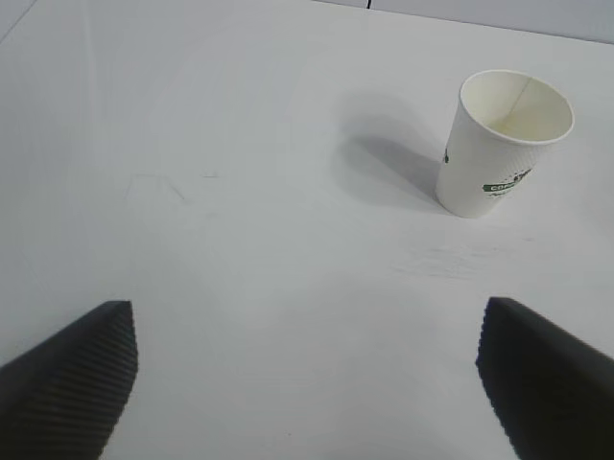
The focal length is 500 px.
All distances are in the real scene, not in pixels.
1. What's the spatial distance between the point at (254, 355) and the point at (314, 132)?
25.5 cm
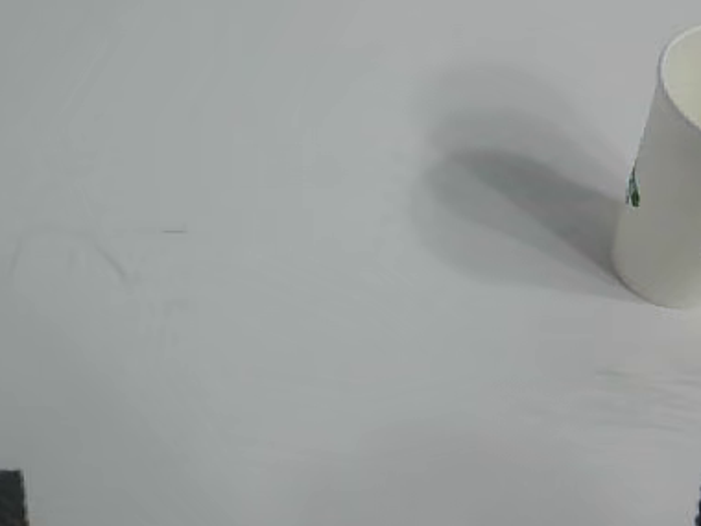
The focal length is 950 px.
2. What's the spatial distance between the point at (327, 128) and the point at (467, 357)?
16.9 cm
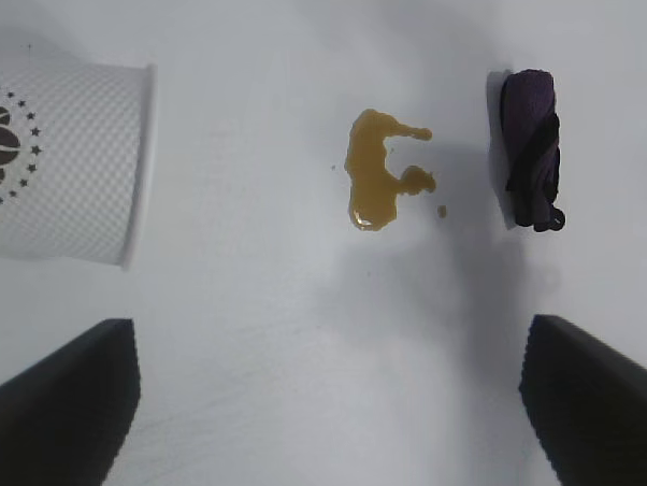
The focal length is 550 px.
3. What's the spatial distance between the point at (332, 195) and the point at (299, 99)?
6.7 cm
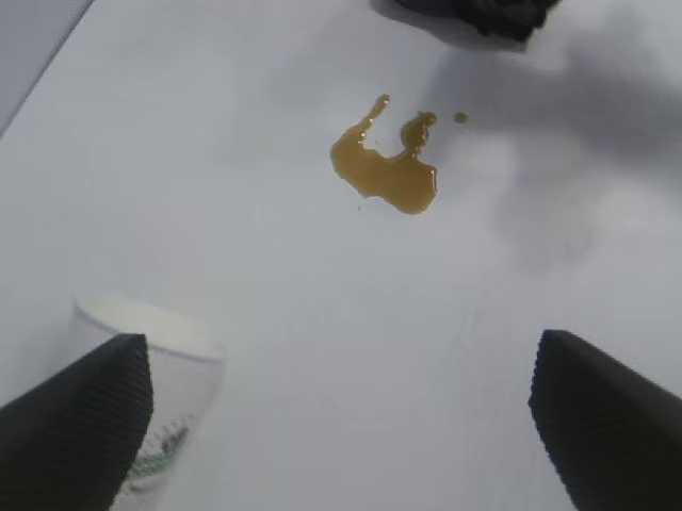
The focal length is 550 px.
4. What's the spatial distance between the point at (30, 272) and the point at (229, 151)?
17.6 cm
